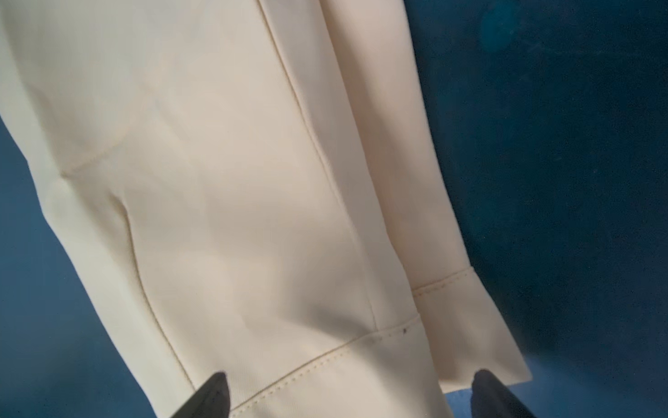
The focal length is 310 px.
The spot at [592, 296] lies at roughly 9.9 centimeters from the camera.
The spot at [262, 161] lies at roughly 12.0 centimeters from the camera.
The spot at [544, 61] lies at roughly 9.7 centimeters from the camera.
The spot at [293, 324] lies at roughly 12.5 centimeters from the camera.
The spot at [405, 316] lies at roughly 10.7 centimeters from the camera.
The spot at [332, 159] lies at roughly 11.0 centimeters from the camera.
